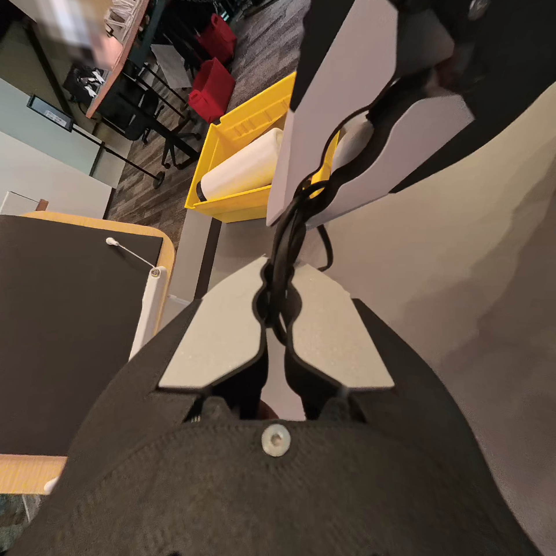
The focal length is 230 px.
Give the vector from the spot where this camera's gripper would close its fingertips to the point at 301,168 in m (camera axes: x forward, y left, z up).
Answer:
(-0.030, -0.011, 0.042)

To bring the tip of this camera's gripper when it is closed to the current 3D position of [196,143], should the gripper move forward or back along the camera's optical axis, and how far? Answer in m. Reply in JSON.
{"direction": "forward", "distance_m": 2.442}

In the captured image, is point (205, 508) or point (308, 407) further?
point (308, 407)

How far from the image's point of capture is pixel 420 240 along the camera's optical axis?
0.29 m

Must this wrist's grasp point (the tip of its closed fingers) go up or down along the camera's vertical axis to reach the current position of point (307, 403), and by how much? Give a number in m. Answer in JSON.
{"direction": "down", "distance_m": 0.182}

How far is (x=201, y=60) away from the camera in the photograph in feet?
8.65

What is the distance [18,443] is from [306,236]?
45.3cm

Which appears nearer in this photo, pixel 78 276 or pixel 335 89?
pixel 335 89

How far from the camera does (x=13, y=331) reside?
29.8 cm

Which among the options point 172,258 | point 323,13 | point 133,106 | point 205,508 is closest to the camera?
point 205,508

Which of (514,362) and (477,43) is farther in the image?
(514,362)

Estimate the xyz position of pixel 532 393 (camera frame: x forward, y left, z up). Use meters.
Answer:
(0.205, -0.224, -0.102)

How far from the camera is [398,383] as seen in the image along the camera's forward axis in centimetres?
6.4

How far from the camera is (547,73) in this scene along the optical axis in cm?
8.3

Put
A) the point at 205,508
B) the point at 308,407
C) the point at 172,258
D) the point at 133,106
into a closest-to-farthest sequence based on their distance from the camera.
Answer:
the point at 205,508 < the point at 308,407 < the point at 172,258 < the point at 133,106

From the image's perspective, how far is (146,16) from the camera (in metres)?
1.91

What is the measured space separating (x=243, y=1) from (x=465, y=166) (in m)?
4.26

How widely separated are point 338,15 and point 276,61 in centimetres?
265.7

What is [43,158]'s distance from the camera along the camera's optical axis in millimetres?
3489

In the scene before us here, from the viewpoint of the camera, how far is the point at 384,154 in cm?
10.6

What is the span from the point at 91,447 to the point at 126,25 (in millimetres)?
2863

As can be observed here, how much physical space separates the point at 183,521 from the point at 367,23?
13.9 centimetres

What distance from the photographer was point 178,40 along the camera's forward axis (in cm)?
233.5

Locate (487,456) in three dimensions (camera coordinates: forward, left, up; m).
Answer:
(0.211, -0.189, -0.162)

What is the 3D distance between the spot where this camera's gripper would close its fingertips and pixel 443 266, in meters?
0.23

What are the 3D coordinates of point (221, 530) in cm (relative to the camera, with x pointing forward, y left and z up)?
(3.8, 0.9, -4.1)

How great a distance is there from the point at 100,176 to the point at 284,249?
18.441ft
